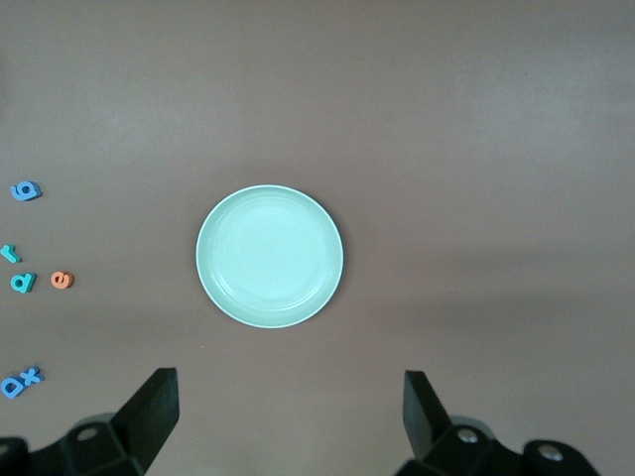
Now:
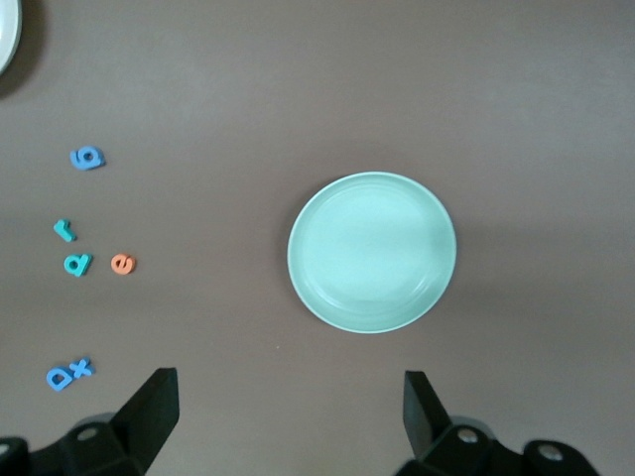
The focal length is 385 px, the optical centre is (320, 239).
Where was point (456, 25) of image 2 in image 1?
[322, 58]
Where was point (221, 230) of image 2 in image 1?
[143, 245]
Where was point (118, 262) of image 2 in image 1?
[57, 278]
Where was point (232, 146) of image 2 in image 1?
[146, 172]
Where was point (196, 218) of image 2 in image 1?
[121, 236]
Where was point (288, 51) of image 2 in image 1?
[184, 90]
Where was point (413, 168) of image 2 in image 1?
[300, 180]
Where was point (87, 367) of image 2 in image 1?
[36, 375]
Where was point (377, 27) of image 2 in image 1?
[256, 65]
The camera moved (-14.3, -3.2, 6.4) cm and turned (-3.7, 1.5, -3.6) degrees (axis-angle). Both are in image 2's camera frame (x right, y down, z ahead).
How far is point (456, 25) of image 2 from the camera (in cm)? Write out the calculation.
Same point in image 1: (322, 58)
Lens distortion: small
With the camera's turn undone = (322, 58) rotated by (3.7, -1.5, 3.6) degrees = (324, 27)
Parallax in x = 324 - 456 = -132 px
Pixels from centre = 324 - 320 = 4 px
Depth = (focal length · move right - pixels from centre · move ahead) / parallax = (385 · (-14.3) - 4 · 6.4) / (-132) = (-5505.5 - 25.6) / (-132) = -5531.1 / (-132) = 41.9 cm
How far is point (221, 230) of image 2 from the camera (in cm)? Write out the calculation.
Same point in image 1: (143, 245)
Lens distortion: small
With the camera's turn undone = (143, 245) rotated by (3.7, -1.5, 3.6) degrees = (131, 208)
Parallax in x = 131 - 221 = -90 px
Pixels from centre = 131 - 320 = -189 px
Depth = (focal length · move right - pixels from centre · move ahead) / parallax = (385 · (-14.3) - (-189) · 6.4) / (-90) = (-5505.5 - (-1209.6)) / (-90) = -4295.9 / (-90) = 47.7 cm
